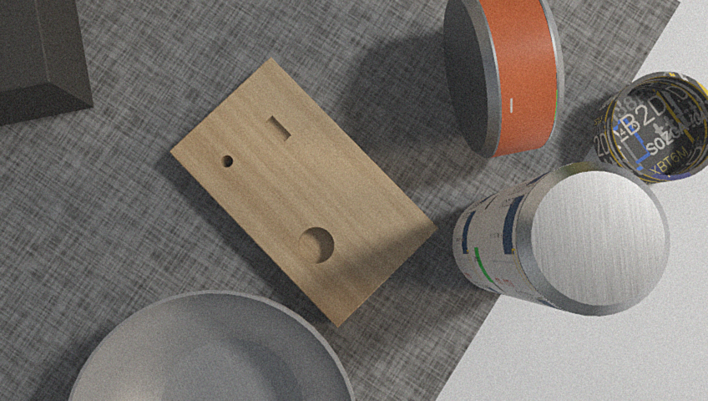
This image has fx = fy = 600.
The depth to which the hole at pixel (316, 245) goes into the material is 0.4 in.
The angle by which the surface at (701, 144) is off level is 88°.
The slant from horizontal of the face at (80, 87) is 90°.
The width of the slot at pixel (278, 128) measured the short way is 0.2 in.
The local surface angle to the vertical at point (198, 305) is 30°.
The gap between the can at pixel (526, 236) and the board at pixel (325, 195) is 0.4 in.
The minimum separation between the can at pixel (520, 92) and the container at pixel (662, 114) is 1.5 in.
